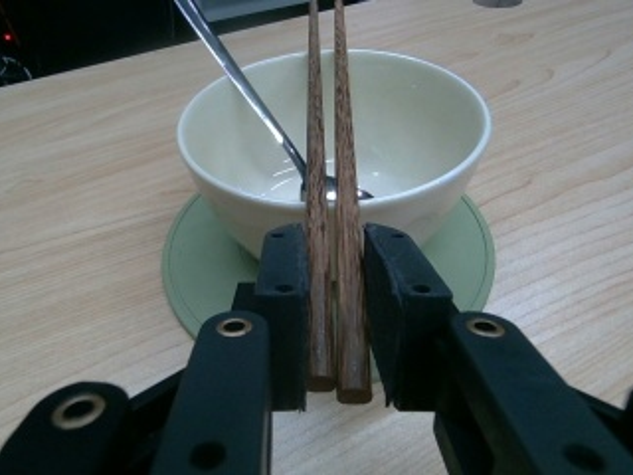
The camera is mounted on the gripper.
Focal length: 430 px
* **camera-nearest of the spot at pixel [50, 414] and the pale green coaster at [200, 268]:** The spot at pixel [50, 414].
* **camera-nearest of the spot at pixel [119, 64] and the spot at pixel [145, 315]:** The spot at pixel [145, 315].
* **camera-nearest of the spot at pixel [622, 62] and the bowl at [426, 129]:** The bowl at [426, 129].
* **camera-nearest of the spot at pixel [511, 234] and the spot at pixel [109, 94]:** The spot at pixel [511, 234].
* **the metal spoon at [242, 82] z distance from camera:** 197 mm.
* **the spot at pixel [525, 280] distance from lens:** 196 mm.
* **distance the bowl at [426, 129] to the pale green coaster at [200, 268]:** 124 mm.
